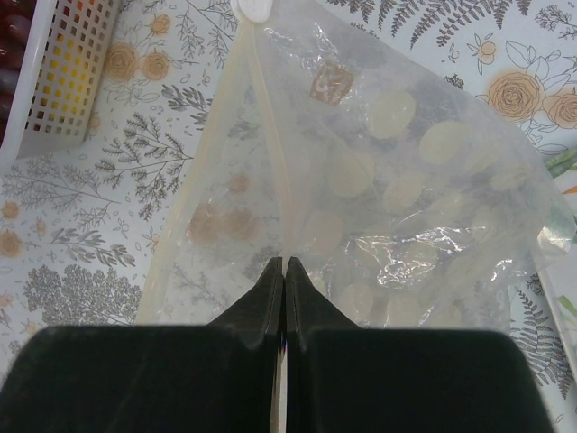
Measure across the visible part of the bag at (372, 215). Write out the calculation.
Actual size ≈ 30.5 cm
Edge pixels: (197, 151), (527, 273)
Size in the image = sqrt((527 - 197)^2 + (273 - 151)^2) = 352 px
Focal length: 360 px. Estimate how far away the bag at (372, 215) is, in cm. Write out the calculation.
Depth = focal length * actual size / size in the image = 360 * 30.5 / 352 = 31.2 cm
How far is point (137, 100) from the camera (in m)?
0.351
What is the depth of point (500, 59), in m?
0.278
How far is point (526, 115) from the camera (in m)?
0.276
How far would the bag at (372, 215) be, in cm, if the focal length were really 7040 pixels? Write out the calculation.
Depth = focal length * actual size / size in the image = 7040 * 30.5 / 352 = 610.0 cm
